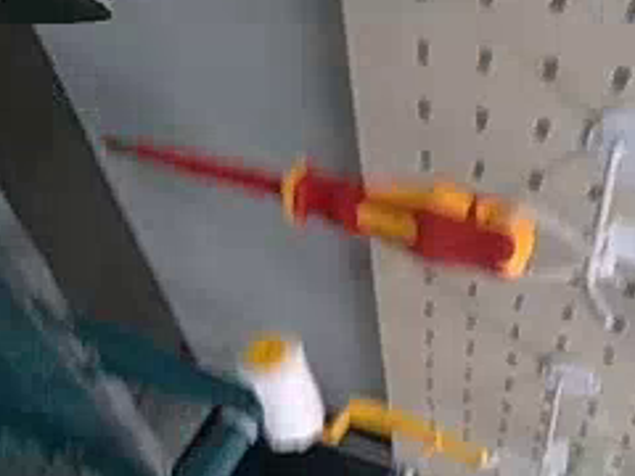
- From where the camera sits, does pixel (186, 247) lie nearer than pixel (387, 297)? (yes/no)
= no
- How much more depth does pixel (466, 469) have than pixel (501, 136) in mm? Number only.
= 285
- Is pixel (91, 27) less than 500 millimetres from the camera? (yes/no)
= yes
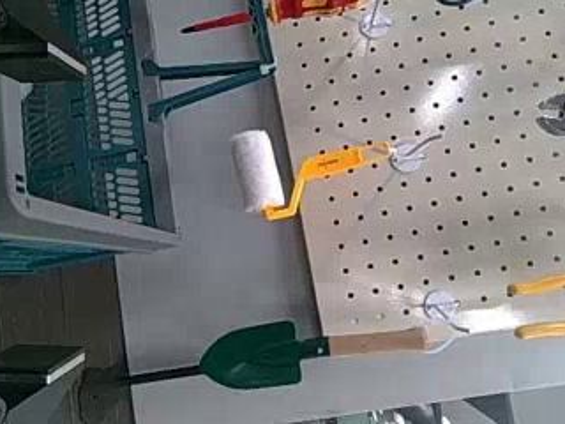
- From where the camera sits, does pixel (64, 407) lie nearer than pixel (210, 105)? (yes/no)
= yes
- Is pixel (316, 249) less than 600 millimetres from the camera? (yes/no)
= yes
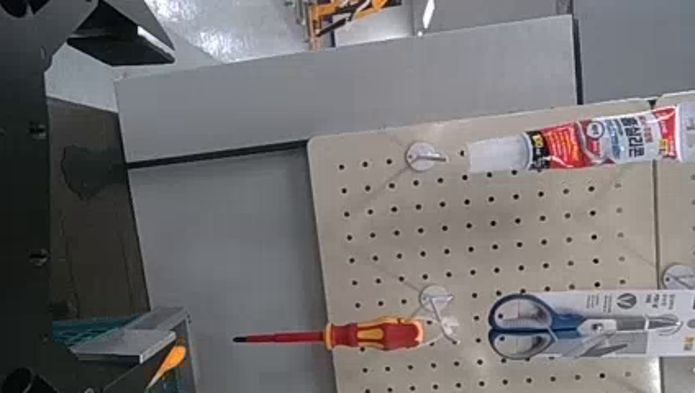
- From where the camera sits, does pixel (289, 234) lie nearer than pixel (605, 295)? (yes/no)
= no
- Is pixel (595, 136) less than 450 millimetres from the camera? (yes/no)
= yes
